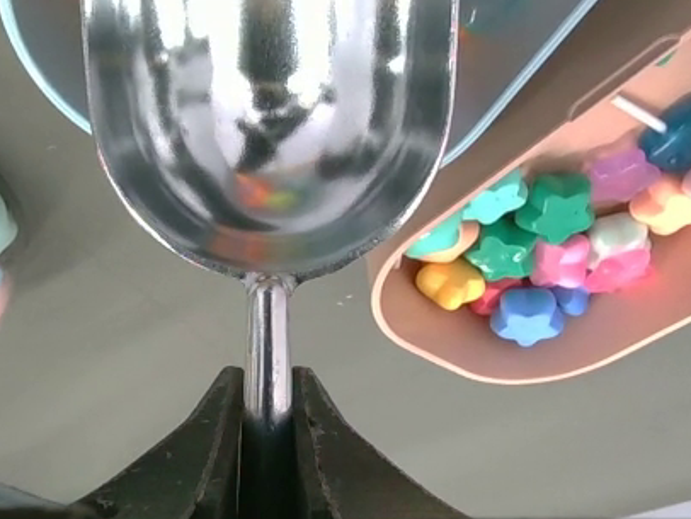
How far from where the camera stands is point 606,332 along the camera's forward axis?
0.230m

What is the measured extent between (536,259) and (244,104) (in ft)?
0.477

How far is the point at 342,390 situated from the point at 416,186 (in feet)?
0.697

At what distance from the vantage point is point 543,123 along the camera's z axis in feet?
0.510

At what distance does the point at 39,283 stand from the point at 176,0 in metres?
0.168

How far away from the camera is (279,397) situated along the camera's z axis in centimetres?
11.1

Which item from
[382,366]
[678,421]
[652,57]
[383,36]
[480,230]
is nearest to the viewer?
[383,36]

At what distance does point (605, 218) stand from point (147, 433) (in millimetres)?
231

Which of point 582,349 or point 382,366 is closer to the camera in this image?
point 582,349

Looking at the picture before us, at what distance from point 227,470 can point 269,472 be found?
0.016 metres

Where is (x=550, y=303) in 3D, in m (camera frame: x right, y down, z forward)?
(0.067, 0.015, 0.226)

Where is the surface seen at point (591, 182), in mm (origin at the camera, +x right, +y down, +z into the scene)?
(74, -23, 210)

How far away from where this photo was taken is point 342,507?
0.078 metres

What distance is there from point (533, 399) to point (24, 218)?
0.815ft

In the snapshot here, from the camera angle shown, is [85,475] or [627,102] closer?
[627,102]

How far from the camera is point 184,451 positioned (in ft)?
0.312

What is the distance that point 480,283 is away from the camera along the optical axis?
226mm

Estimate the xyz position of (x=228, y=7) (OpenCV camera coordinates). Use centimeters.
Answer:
(-1.7, -3.6, 9.6)

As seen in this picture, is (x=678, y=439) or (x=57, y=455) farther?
(x=678, y=439)

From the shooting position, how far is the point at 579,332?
23.5 centimetres

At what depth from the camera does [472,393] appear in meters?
0.327

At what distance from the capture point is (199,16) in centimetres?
9.6

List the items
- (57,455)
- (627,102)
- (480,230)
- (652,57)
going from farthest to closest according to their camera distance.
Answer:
1. (57,455)
2. (480,230)
3. (627,102)
4. (652,57)
